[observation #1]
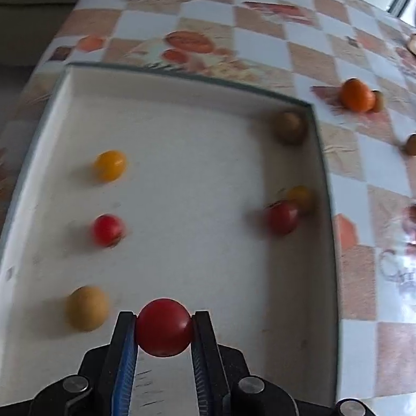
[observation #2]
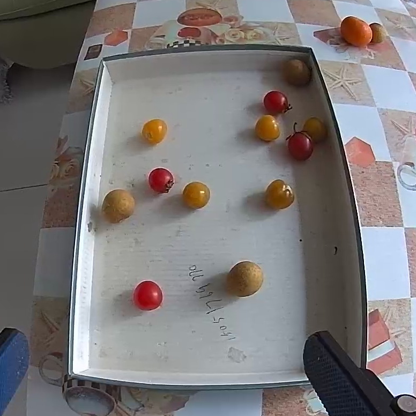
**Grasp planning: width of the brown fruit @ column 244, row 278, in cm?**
2.6 centimeters

